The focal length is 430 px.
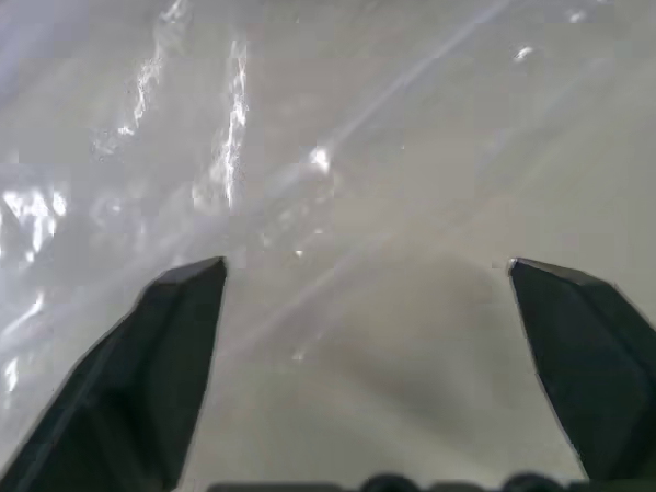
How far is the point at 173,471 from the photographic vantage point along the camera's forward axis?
71mm

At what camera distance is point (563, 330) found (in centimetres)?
7.9

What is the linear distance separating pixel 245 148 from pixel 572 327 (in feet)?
0.33

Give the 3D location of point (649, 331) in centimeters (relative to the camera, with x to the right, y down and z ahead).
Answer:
(5.1, 1.3, 6.6)

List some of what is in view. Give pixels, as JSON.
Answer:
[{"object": "pale beige desk", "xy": [508, 152]}]

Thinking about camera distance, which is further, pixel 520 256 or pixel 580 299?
pixel 520 256

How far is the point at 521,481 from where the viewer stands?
0.06 meters

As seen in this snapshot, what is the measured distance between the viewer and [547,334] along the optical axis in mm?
85

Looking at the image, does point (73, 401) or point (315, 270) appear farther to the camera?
point (315, 270)

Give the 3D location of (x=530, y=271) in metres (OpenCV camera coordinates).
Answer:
(0.045, 0.006, 0.094)

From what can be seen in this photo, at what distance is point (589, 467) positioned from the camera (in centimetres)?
7.0

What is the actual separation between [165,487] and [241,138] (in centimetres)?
9.8

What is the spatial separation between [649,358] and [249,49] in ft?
0.45

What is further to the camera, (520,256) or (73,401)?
(520,256)

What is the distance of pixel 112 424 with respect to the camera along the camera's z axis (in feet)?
0.20

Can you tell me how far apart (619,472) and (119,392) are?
0.08 m

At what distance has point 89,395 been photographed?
6.1 centimetres

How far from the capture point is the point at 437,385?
0.10 metres
